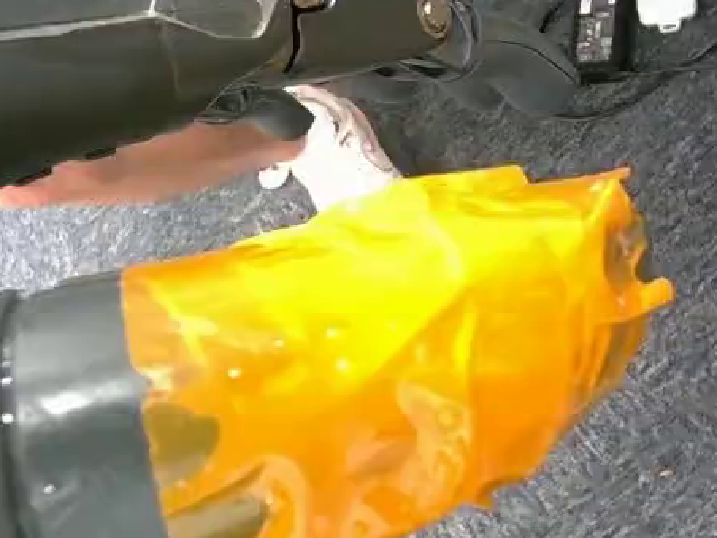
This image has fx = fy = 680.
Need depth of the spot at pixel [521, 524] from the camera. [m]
0.569 m
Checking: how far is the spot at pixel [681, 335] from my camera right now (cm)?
54.0 cm
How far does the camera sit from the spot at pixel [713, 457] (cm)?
50.7 cm
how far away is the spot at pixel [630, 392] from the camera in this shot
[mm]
550 mm
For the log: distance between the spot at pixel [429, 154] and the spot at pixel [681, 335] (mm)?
310 mm
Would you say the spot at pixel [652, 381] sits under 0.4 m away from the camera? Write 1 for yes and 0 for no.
0
